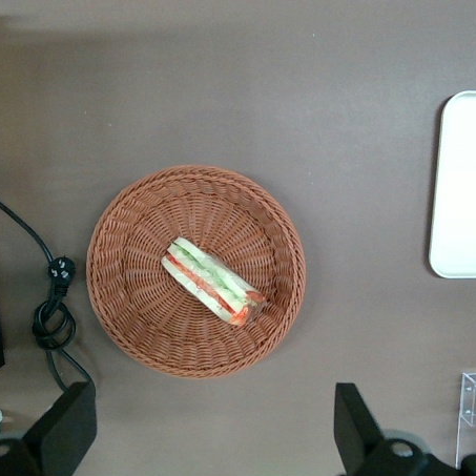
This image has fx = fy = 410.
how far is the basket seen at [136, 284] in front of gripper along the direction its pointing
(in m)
0.420 metres.
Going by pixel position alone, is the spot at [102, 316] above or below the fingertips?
Above.
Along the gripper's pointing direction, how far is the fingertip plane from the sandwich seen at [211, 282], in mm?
341 millimetres.
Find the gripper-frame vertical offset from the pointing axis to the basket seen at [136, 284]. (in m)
0.056 metres down.
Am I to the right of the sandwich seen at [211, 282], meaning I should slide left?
Yep.
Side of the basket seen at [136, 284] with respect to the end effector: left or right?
Left.
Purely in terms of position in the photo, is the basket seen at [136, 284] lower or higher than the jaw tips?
Higher.
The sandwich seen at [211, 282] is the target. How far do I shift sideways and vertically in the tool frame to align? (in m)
0.032 metres left and 0.035 metres down.
